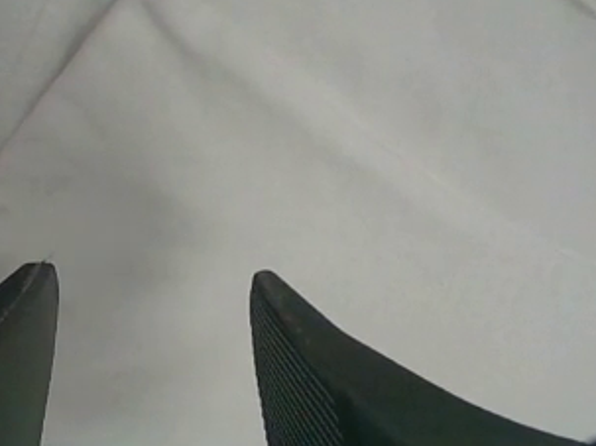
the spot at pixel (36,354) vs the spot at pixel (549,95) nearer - the spot at pixel (36,354)
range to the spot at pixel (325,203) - 196 millimetres
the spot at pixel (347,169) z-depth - 194 millimetres
